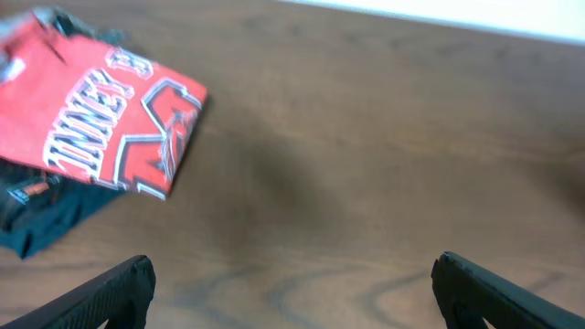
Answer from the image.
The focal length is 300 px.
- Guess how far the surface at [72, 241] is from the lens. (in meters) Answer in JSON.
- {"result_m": 0.336}
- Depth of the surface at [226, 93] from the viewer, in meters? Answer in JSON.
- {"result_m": 0.468}
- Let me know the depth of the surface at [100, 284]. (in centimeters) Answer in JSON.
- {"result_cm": 7.1}
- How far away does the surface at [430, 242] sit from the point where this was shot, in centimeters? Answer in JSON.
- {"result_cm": 39.9}
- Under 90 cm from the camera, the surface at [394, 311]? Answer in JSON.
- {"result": true}
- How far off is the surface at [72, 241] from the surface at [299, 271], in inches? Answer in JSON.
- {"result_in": 10.4}
